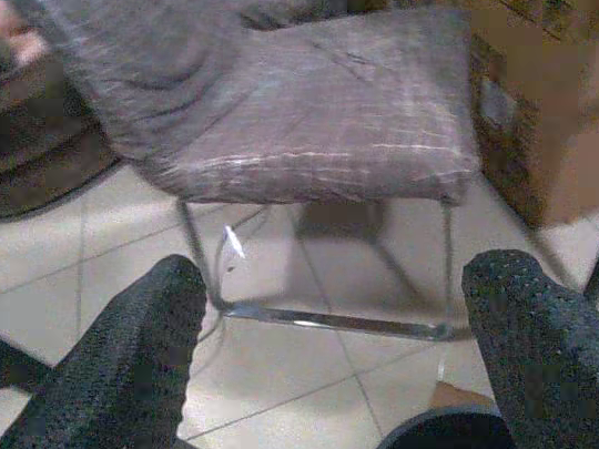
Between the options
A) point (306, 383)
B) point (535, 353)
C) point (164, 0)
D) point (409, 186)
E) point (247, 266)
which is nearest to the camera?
point (535, 353)

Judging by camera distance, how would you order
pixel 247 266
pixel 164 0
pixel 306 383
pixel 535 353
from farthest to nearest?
pixel 247 266
pixel 306 383
pixel 164 0
pixel 535 353

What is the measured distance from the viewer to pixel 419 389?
75.6 centimetres

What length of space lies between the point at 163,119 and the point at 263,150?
0.15 m

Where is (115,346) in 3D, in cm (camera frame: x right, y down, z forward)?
(-2.8, 1.8, 6.7)

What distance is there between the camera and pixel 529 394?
0.250 ft

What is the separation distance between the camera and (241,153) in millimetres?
596

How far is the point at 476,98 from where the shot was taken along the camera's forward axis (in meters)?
0.94

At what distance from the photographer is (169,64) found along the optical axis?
2.121 feet

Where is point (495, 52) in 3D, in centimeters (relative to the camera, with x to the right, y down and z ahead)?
(35.2, -30.9, 82.3)

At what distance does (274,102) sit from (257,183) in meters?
0.14

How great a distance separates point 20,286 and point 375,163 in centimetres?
100.3

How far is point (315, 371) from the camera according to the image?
2.679 ft

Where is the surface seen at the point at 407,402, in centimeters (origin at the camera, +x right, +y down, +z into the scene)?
(18.0, 29.9, 74.7)

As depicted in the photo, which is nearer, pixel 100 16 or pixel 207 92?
pixel 100 16

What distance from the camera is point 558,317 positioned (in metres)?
0.07

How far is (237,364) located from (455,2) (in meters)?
0.82

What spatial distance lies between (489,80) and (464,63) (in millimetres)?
269

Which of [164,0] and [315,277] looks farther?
[315,277]

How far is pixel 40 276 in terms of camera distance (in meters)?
1.12

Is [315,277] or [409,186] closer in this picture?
[409,186]

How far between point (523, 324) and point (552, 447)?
0.77 inches

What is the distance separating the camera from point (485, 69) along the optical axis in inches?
34.28
